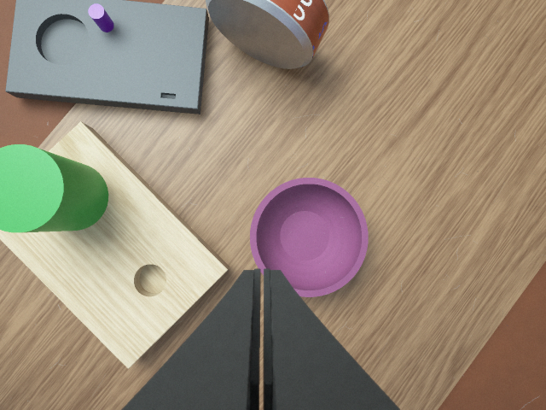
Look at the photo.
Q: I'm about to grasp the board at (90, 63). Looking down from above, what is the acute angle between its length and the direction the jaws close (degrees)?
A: 4°
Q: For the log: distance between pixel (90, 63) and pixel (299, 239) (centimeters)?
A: 21.2 cm
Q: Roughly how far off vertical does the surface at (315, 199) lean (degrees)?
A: 50°
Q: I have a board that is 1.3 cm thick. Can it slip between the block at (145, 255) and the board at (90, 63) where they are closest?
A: yes
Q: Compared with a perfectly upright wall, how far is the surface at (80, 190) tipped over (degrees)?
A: 0°
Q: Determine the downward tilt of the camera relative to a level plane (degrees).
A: 86°
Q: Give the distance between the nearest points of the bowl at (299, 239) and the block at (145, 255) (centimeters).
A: 2.2 cm
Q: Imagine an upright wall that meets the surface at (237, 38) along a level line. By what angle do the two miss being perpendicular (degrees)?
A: 90°
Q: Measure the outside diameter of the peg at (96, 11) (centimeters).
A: 1.1 cm
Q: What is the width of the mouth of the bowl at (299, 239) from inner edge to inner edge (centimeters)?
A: 7.8 cm
